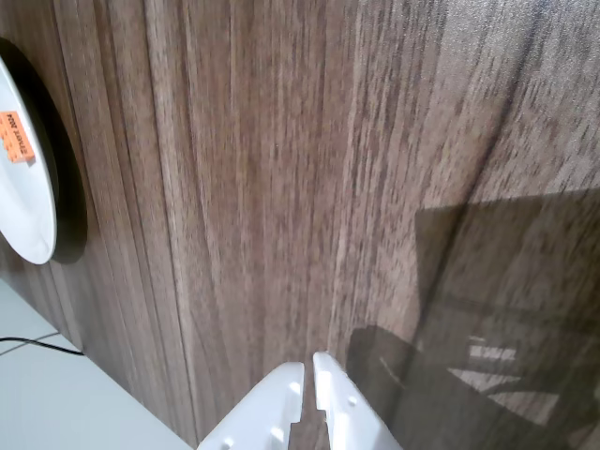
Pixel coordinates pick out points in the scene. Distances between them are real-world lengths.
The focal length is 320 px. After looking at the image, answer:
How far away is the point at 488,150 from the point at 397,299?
5.7 cm

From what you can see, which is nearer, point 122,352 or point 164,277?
point 164,277

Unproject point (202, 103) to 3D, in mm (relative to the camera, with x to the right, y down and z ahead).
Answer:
(-32, -64, 146)

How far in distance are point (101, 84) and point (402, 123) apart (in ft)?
0.560

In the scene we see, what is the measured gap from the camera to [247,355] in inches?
7.37

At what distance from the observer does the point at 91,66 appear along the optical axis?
0.186m

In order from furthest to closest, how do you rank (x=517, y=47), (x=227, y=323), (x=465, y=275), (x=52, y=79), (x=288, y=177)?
(x=52, y=79) > (x=227, y=323) > (x=288, y=177) > (x=465, y=275) > (x=517, y=47)

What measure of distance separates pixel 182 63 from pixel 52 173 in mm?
151

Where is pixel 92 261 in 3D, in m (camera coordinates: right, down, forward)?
(-0.153, 0.013, 0.275)

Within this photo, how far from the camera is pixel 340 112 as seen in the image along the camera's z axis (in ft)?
0.362

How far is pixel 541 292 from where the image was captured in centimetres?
9.4

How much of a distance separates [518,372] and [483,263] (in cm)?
3.9

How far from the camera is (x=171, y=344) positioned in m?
0.239

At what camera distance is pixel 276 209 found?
0.462ft

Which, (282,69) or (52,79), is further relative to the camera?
(52,79)

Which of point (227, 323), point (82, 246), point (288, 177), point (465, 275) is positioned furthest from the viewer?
point (82, 246)

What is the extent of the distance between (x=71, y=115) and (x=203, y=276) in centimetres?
14.3

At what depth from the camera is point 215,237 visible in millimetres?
171

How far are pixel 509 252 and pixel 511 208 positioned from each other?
0.013 meters

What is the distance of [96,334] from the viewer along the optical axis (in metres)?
0.331

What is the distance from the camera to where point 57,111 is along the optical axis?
0.226 meters

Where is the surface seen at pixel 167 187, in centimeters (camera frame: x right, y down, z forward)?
(-5.9, -3.2, 18.1)
